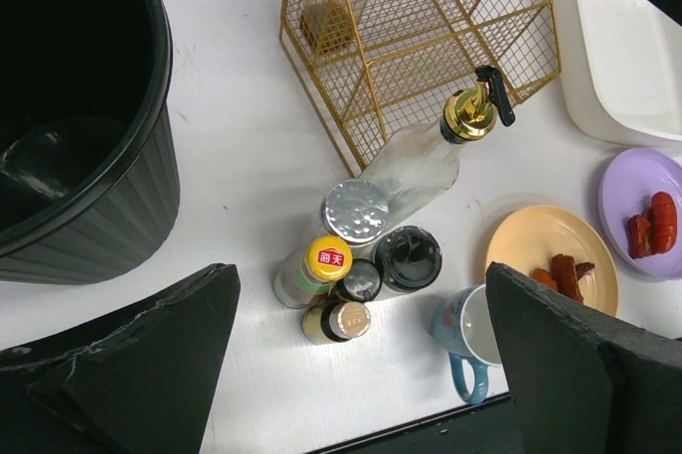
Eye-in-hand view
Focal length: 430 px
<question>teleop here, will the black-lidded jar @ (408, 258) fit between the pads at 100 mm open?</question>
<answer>Yes</answer>
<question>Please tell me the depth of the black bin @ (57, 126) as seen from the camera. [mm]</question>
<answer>Around 450 mm</answer>
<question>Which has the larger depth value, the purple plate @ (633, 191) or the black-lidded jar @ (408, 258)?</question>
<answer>The purple plate</answer>
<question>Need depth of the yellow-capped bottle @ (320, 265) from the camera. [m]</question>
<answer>Around 0.303 m</answer>
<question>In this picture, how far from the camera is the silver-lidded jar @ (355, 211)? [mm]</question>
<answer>Around 364 mm</answer>
